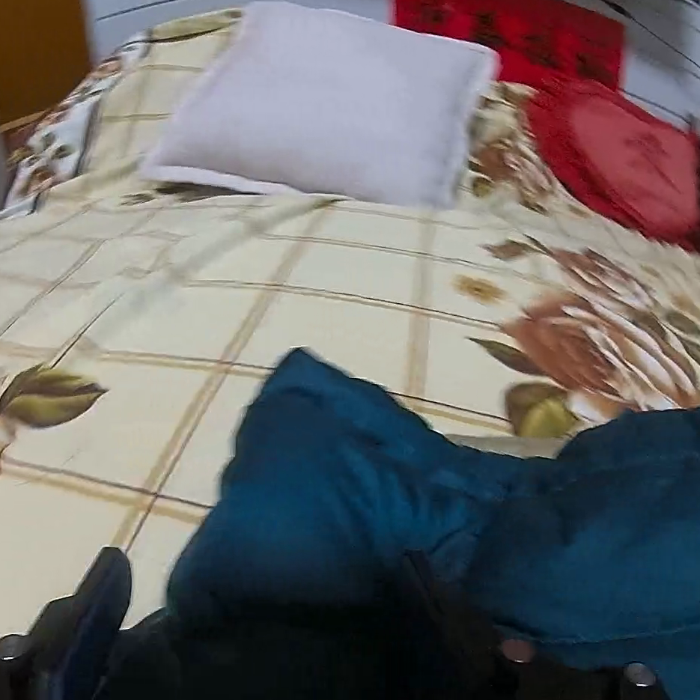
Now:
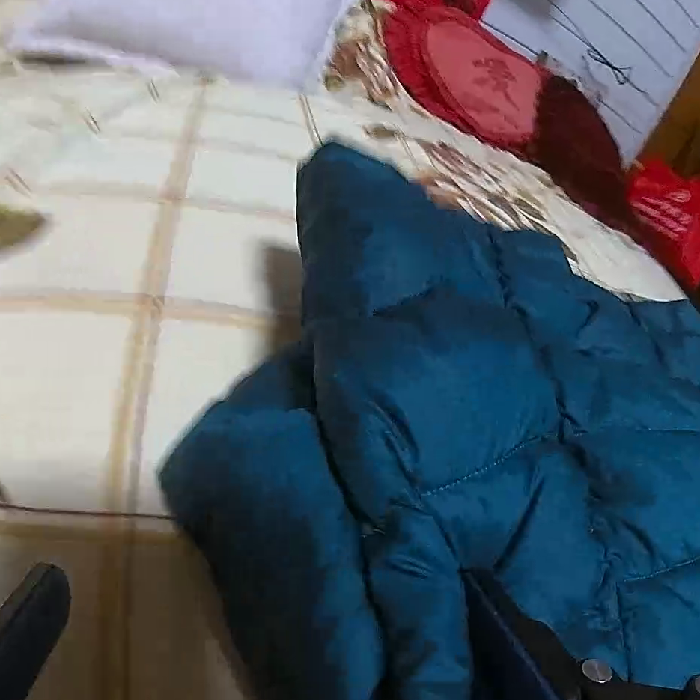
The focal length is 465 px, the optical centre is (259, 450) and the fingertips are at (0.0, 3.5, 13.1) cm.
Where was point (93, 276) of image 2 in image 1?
[111, 461]
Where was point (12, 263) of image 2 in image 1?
[54, 437]
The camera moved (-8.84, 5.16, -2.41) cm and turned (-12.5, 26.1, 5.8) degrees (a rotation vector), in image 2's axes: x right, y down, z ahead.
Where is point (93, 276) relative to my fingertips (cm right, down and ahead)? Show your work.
Match in image 1: (111, 461)
Lens distortion: large, but it mostly cancels out here
With the camera's turn undone = (111, 461) rotated by (12.5, -26.1, -5.8) degrees = (-196, 377)
Shift in x = -196 - 93 = -289 px
Pixels from centre = -196 - 259 = -455 px
Depth = (focal length · move right - pixels from centre · move ahead) / shift = (465 · (-8.84) - (-455) · (-2.41)) / (-289) = (-4110.6 - 1096.55) / (-289) = -5207.15 / (-289) = 18.0 cm
Right of the camera ≈ -7.1 cm
Down from the camera ≈ -7.4 cm
Offset = (right, down, depth) - fingertips = (-7.1, -7.4, 18.0) - (0.0, 3.5, 13.1) = (-7.1, -10.9, 4.9) cm
Between the fingers? no
